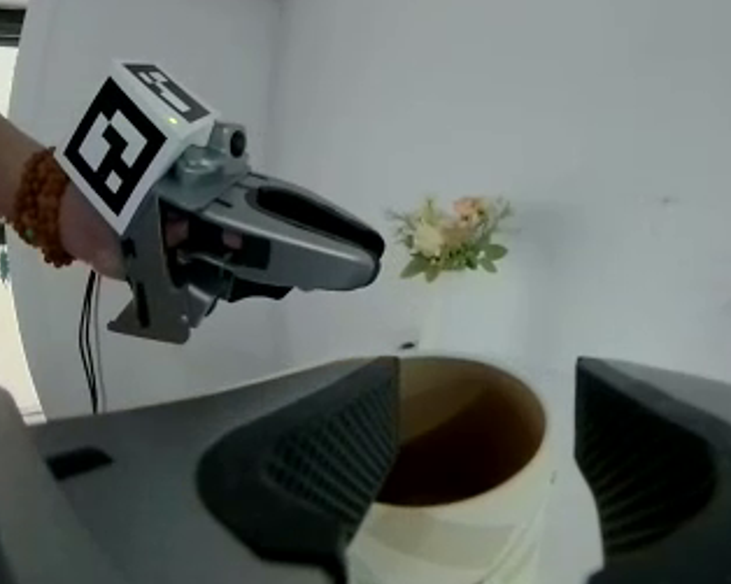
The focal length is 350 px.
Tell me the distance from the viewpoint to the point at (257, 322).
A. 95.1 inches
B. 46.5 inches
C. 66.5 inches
C

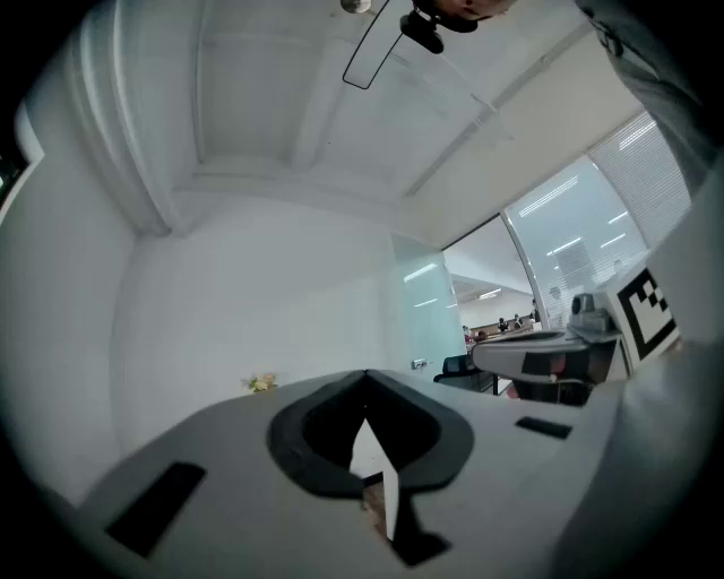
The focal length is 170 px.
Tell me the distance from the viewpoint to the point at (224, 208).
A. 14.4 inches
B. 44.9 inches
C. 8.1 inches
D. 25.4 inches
B

